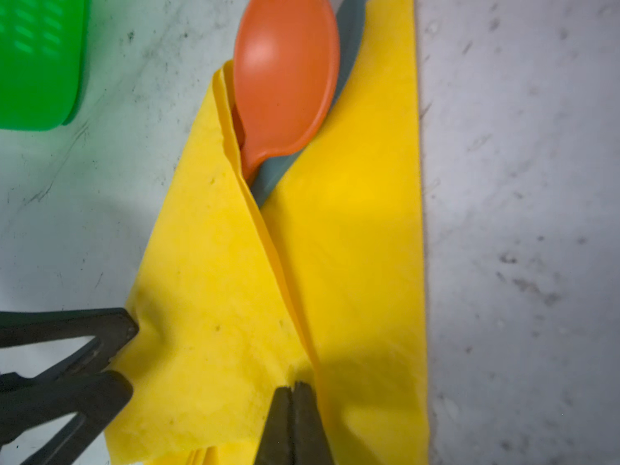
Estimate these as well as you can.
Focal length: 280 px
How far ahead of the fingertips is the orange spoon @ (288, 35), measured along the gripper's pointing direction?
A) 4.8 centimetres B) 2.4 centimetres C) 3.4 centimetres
C)
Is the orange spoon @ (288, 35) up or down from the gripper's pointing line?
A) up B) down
A)
